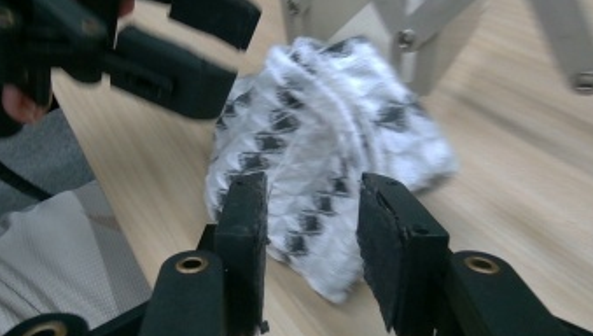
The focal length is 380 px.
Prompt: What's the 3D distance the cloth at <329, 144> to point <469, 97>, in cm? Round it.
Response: approx. 11 centimeters

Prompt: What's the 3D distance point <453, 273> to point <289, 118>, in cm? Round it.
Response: approx. 12 centimeters

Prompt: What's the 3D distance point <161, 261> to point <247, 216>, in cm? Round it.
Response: approx. 12 centimeters

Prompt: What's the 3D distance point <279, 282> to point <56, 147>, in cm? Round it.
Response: approx. 139 centimeters

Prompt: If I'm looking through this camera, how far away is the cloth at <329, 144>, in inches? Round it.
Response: approx. 7 inches

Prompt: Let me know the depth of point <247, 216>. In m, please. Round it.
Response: approx. 0.08 meters

